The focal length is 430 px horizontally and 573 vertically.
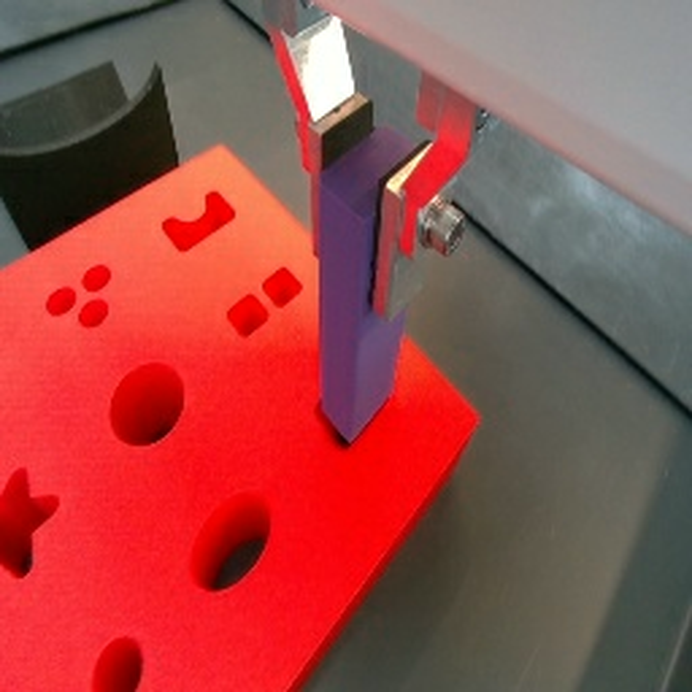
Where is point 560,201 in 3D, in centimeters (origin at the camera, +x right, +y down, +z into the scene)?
(17.3, -8.6, 32.5)

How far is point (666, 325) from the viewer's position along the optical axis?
292 millimetres

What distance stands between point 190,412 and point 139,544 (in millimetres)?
50

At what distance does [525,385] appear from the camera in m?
0.291

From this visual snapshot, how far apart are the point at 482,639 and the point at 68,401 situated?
0.226 metres

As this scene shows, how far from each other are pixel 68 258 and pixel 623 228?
0.369 meters

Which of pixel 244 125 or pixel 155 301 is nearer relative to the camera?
pixel 155 301

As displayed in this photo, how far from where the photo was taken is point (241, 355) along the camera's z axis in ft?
0.735

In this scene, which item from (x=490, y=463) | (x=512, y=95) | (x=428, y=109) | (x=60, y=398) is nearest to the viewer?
(x=512, y=95)

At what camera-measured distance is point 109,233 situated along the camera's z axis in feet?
0.840

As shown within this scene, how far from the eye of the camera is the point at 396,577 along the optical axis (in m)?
0.227

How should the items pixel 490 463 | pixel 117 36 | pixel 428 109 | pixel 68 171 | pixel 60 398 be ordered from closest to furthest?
pixel 428 109
pixel 60 398
pixel 490 463
pixel 68 171
pixel 117 36

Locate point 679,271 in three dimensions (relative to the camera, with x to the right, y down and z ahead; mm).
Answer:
(234, -40, 287)

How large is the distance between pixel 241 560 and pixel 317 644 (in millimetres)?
69

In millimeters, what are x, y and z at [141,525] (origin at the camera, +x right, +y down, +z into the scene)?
(-84, 57, 180)

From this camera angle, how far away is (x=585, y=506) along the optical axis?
0.254m

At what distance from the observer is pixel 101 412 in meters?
0.203

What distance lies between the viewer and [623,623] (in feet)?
0.740

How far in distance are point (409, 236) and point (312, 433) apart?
0.111 metres

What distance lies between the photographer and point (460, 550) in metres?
0.237

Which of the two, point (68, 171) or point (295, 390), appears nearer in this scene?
point (295, 390)

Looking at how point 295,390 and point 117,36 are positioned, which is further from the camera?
point 117,36

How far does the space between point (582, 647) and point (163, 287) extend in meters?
0.269
